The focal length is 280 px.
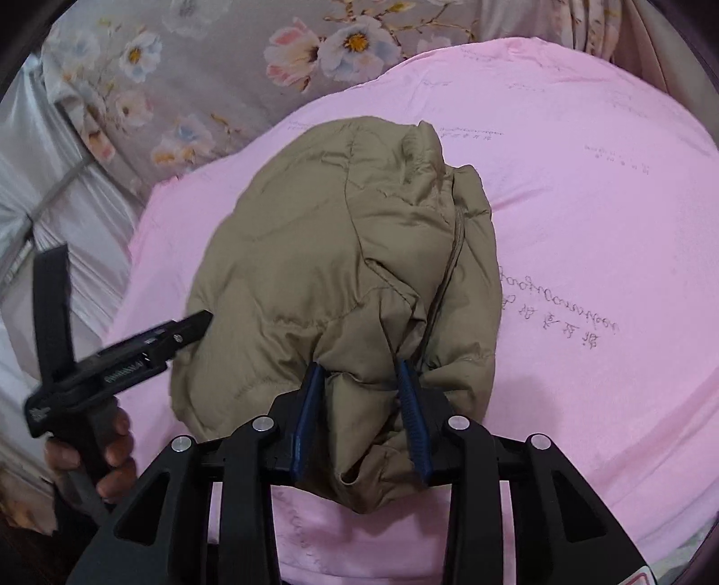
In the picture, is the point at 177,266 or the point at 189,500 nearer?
the point at 189,500

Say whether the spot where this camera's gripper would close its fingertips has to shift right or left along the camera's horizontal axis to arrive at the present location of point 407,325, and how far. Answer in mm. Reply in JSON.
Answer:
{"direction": "right", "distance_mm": 20}

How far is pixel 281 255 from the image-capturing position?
0.479ft

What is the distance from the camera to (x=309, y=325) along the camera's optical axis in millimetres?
126

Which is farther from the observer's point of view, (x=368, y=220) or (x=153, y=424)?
(x=153, y=424)

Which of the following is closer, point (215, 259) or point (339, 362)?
point (339, 362)

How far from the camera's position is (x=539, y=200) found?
21.2cm

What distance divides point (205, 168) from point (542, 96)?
954 mm

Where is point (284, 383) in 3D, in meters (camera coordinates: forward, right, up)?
(0.122, -0.036, -0.038)

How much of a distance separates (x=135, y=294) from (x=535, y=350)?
83.4 cm

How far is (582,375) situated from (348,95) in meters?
0.77

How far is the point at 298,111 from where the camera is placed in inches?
25.68

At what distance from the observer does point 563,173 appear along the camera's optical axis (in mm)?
215

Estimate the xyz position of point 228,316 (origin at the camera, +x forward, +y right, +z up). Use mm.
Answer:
(149, -78, -8)

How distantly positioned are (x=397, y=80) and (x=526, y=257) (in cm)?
65.4

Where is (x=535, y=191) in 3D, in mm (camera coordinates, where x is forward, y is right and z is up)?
(218, 171, 110)

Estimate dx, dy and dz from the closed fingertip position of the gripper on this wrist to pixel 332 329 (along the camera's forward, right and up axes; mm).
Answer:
(-9, -14, 25)

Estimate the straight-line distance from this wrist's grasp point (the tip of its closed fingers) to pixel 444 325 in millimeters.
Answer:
49

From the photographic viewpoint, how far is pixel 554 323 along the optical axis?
156mm

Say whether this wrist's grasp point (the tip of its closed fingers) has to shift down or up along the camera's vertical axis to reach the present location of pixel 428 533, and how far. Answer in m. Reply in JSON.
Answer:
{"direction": "down", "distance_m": 0.100}

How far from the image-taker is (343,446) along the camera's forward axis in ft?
0.32

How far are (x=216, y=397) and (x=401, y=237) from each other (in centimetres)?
13.3

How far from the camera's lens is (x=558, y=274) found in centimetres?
17.2

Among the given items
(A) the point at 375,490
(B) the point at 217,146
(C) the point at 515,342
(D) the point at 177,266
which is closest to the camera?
(A) the point at 375,490

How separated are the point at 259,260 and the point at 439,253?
0.328 feet

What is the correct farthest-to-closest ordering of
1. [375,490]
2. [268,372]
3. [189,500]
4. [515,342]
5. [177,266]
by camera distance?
[177,266]
[515,342]
[268,372]
[375,490]
[189,500]

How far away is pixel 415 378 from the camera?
103mm
